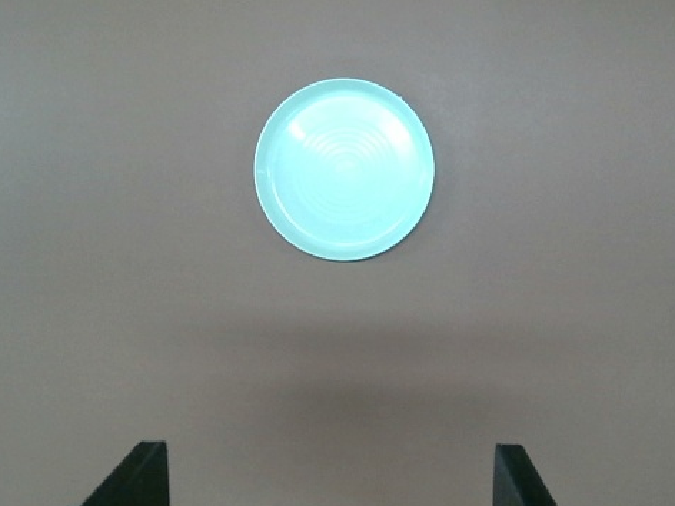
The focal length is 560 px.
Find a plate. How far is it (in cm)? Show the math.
Pixel: (342, 153)
Edges: (344, 79), (344, 260)
Size in pixels = 260 − 79 = 181 px
Real size ≈ 18.7 cm
Depth = focal length × real size / size in pixels = 560 × 18.7 / 181 = 57.9 cm
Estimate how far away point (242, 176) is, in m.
0.585
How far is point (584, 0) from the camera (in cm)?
54.7
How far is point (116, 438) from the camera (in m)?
0.621
